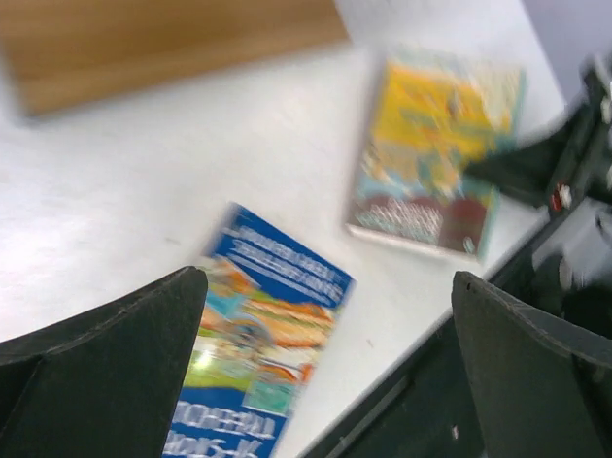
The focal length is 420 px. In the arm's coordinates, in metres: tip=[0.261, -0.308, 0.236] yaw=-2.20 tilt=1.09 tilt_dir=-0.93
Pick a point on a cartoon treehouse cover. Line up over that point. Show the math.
Cartoon treehouse cover: pixel (278, 290)
Where the gripper would land: (199, 279)
Error right in the image ≈ 0.059 m
Error up in the image ≈ -0.009 m
Image right, in the arm's axes = (cos(yaw), sin(yaw)) = (cos(-2.20), sin(-2.20)) = (-0.589, -0.808)
Image up, in the arm's axes = (-sin(yaw), cos(yaw)) = (0.808, -0.589)
Move = error right · image right + error up · image up = 0.059 · (-0.589, -0.808) + (-0.009) · (0.808, -0.589) = (-0.042, -0.042) m
Goal = tip + move = (0.261, -0.308) + (-0.042, -0.042) = (0.219, -0.350) m
Distance to move = √((-0.042)² + (-0.042)²) = 0.059 m
Lined up before the move (within 0.02 m)? 0.059 ≥ 0.02, so no
